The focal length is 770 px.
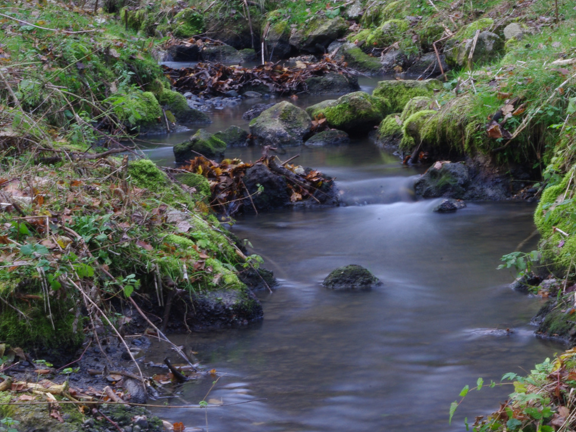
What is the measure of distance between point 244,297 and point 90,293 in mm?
1365

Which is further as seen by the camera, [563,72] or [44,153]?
[563,72]

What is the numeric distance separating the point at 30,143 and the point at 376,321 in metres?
3.57

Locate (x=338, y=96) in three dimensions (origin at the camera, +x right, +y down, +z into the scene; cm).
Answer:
(96, -225, 1446)

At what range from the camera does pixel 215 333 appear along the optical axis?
5796mm

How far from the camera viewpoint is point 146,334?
5.57 m

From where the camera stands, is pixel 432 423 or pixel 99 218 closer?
pixel 432 423

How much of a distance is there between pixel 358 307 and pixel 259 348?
1121 mm

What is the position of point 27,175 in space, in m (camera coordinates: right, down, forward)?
(-2.10, -0.33, 6.25)

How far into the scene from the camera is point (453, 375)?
5.03 m

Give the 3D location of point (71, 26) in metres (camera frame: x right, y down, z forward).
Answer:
(-3.37, -2.94, 12.04)

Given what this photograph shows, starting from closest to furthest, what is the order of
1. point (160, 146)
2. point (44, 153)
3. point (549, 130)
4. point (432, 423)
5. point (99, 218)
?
point (432, 423) → point (99, 218) → point (44, 153) → point (549, 130) → point (160, 146)

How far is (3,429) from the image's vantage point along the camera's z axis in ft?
12.9

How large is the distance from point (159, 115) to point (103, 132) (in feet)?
15.8

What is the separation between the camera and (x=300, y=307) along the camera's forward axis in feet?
20.9

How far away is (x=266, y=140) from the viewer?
11810 mm

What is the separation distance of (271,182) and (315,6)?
10090 millimetres

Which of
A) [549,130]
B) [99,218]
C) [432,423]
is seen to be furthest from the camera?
[549,130]

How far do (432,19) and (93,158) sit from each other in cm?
1006

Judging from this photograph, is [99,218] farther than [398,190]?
No

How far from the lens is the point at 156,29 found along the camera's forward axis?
733 inches

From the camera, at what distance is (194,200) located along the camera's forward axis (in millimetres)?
7537

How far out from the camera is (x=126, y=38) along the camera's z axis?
12940 millimetres
